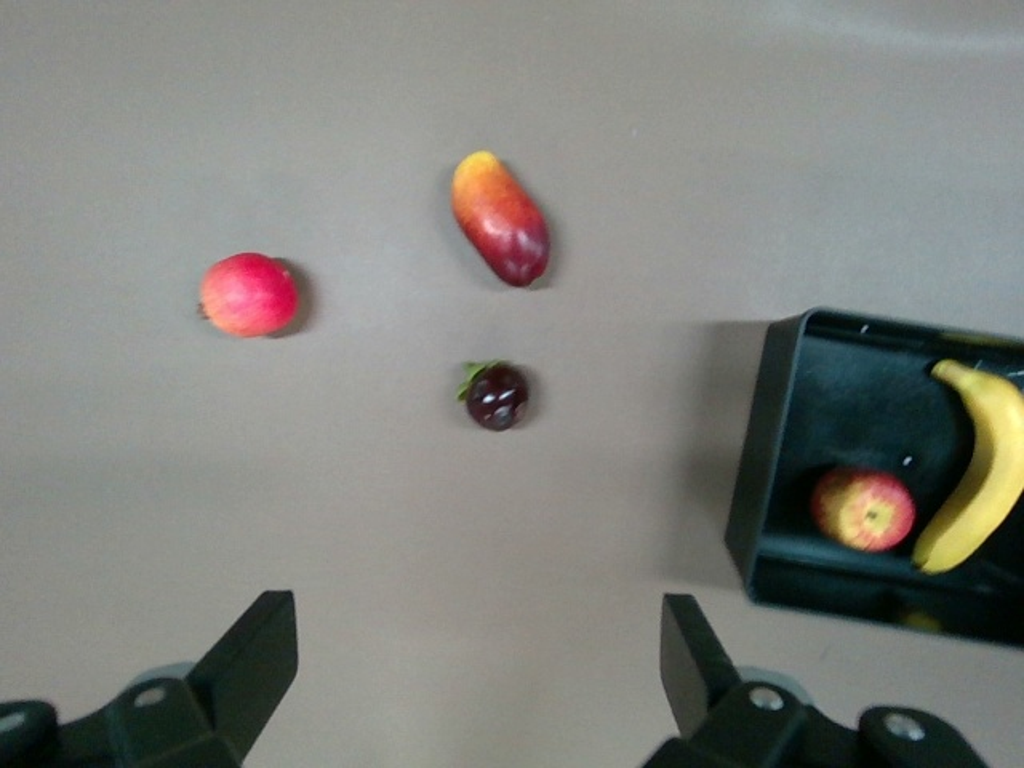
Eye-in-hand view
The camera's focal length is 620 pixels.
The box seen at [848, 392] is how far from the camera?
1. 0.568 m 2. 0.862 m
1

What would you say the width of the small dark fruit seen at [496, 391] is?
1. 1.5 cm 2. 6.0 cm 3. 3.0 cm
2

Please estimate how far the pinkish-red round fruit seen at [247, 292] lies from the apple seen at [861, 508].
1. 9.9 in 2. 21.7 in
2

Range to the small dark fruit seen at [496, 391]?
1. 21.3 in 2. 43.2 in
1

